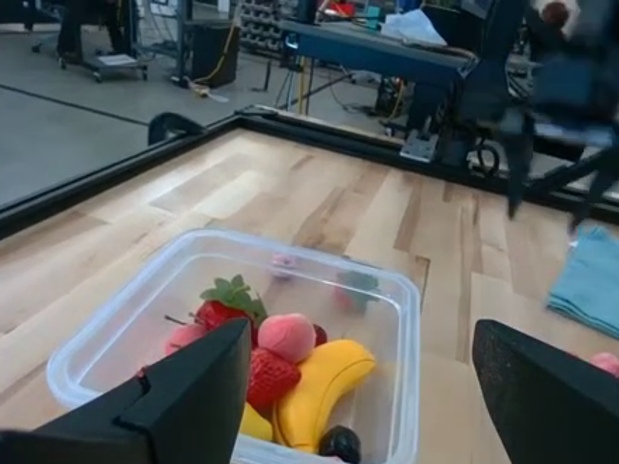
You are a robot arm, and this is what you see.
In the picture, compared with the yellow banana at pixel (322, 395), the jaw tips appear higher.
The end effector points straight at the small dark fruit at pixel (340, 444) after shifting 0 mm left and 138 mm down.
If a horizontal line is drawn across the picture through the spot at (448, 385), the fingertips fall above it.
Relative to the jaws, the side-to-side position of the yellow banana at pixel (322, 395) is 11 mm left.
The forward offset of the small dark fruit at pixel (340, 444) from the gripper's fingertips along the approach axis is 117 mm.
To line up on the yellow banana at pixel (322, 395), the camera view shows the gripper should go down.
